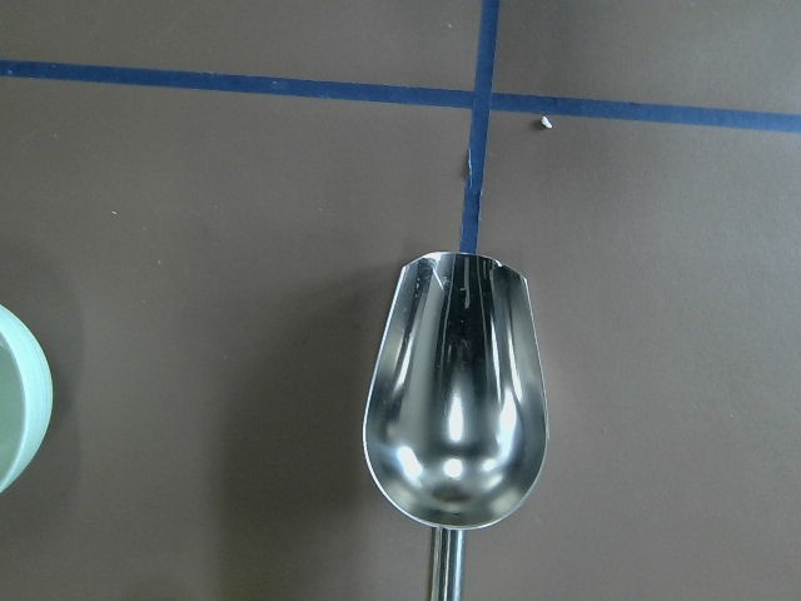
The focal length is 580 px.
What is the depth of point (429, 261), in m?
0.334
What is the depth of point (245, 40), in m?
0.345
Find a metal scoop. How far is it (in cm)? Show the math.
Location: (454, 416)
Edges: (431, 561), (487, 258)
Span in the image = √((487 - 431)² + (561 - 258)²) = 308 px
Physical span ≈ 18.3 cm
Depth = focal length · physical span / span in the image = 580 · 18.3 / 308 = 34.5 cm
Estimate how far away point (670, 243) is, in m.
0.335
